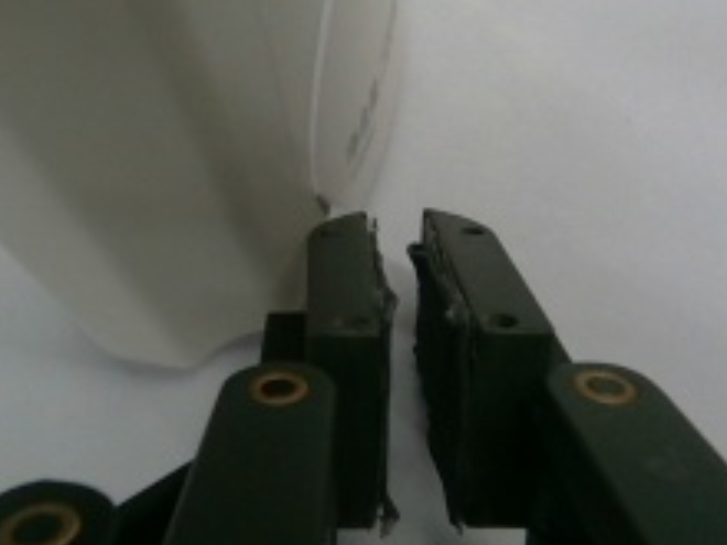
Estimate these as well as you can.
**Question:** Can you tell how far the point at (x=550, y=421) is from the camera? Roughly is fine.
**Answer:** 7 centimetres

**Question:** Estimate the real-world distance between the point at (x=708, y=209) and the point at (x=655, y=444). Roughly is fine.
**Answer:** 7 centimetres

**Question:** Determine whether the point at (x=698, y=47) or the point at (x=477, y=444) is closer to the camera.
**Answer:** The point at (x=477, y=444)

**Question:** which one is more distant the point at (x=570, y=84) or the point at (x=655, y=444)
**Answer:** The point at (x=570, y=84)

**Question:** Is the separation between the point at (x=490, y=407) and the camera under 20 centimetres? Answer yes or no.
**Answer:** Yes

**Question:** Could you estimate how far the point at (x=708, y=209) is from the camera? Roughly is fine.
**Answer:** 12 centimetres

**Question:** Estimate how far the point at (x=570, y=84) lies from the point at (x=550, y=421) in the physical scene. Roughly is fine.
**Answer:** 8 centimetres

